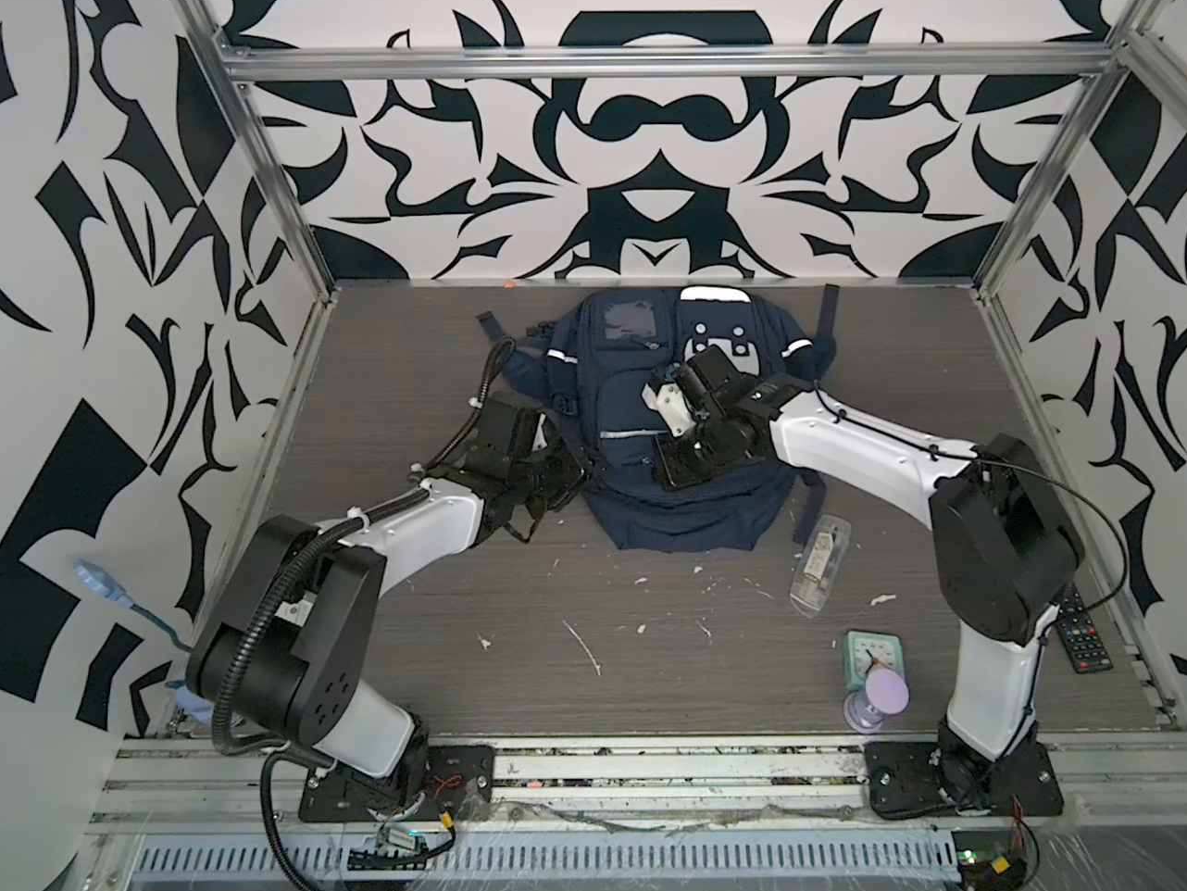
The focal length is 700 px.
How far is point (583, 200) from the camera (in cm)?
116.1
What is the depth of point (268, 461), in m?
1.06
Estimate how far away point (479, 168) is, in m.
1.11
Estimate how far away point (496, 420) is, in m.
0.73
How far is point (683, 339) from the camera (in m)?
1.06
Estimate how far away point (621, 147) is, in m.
1.09
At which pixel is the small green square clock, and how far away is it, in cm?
(866, 651), 82.8 cm
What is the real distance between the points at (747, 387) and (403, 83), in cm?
66.2
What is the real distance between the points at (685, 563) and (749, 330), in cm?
36.8
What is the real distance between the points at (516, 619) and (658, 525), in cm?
21.2
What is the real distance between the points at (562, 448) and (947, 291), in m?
0.83
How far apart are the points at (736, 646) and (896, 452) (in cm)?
40.6
